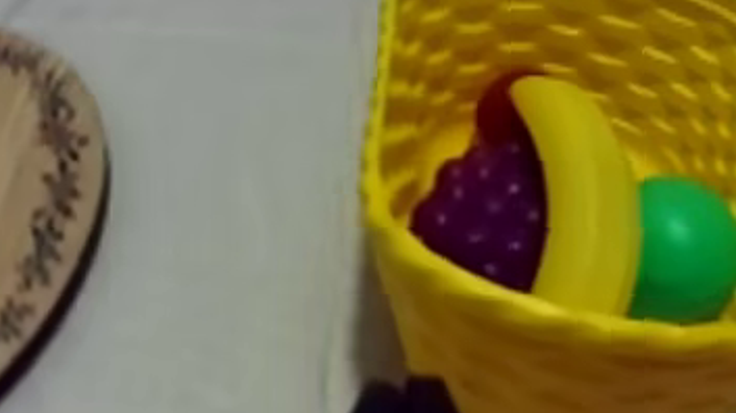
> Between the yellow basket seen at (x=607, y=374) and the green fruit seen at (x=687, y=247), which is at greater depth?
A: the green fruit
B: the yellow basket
A
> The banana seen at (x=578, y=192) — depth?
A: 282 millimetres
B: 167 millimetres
A
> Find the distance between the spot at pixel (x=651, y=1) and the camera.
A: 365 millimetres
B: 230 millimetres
A
